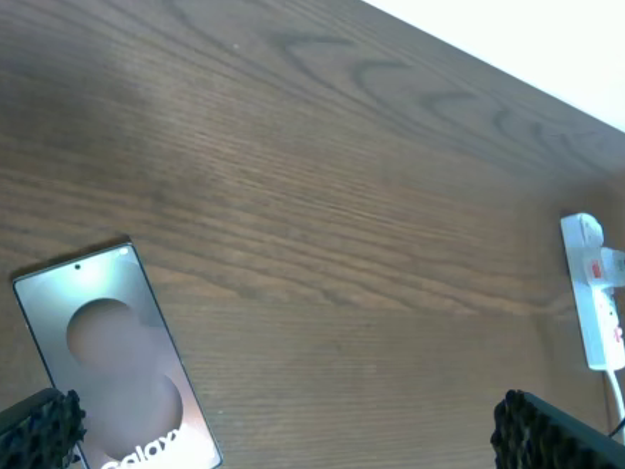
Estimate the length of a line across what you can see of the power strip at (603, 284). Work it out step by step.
True span ≈ 20.0 cm
Edges: (591, 217), (620, 369)
Span in pixels = √((620 - 591)² + (369 - 217)²) = 155 px
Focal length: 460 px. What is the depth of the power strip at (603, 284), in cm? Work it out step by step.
Distance from the camera = focal length × true span / span in pixels = 460 × 20.0 / 155 = 59.4 cm
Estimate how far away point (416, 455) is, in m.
0.41
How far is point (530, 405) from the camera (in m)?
0.09
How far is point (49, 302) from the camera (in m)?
0.28
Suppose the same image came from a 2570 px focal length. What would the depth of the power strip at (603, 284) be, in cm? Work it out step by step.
Distance from the camera = focal length × true span / span in pixels = 2570 × 20.0 / 155 = 331.6 cm
